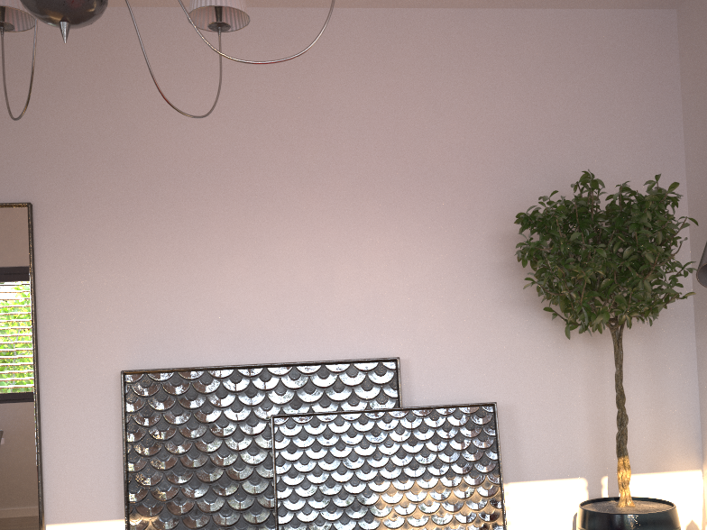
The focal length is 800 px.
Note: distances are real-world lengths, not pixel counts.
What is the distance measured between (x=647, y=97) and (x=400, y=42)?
4.10 ft

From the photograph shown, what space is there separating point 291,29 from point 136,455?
2094 millimetres

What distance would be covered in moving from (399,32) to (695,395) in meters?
2.28

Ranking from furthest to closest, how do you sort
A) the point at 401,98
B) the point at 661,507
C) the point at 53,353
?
the point at 401,98 > the point at 53,353 > the point at 661,507

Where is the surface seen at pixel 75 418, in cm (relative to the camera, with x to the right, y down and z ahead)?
(-125, 69, 359)

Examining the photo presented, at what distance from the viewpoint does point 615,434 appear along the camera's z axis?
3.78m

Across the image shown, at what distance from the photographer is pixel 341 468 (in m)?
3.47

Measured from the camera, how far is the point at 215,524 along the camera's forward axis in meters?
3.46

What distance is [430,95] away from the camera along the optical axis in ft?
12.8

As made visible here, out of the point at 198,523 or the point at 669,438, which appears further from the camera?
the point at 669,438

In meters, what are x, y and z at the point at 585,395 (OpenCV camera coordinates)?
(1.13, 0.63, 3.79)

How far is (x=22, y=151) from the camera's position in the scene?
372cm

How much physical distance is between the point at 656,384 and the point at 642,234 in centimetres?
98

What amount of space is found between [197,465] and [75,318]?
868 millimetres

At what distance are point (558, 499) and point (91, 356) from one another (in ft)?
7.49

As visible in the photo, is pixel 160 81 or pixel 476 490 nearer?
pixel 476 490

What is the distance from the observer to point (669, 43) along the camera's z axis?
13.3 ft

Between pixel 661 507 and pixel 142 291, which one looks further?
pixel 142 291

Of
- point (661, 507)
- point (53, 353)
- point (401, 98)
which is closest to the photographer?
point (661, 507)

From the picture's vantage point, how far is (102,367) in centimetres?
363

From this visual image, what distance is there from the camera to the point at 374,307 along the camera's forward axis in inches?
148

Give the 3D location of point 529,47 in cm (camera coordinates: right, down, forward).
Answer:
(86, -106, 398)

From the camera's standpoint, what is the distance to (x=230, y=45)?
386cm
